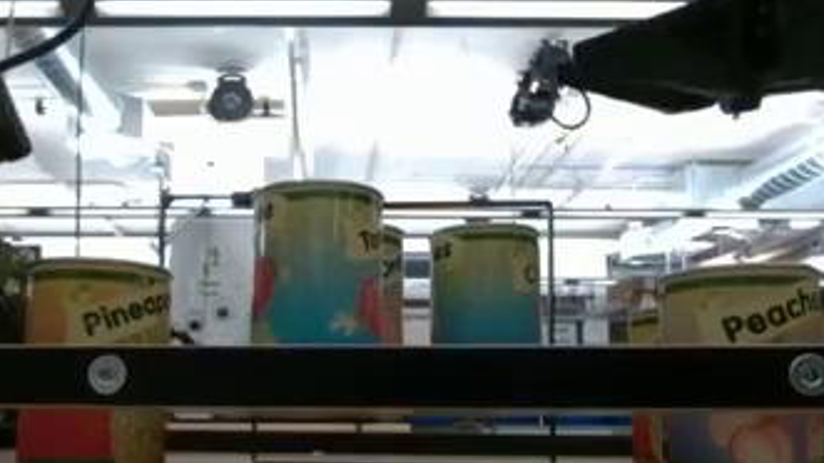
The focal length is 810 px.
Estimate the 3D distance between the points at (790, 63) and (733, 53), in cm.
2.9
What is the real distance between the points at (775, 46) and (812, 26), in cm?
1.5
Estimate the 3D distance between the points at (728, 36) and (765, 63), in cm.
2.0
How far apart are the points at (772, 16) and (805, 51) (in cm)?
2.0
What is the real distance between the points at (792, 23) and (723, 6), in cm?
4.1
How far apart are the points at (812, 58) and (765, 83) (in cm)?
1.9
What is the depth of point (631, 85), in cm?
47.0
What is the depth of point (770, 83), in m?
0.34
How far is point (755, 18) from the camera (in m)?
0.36
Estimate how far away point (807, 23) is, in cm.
33.3
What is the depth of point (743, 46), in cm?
35.8
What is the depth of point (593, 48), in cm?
39.7
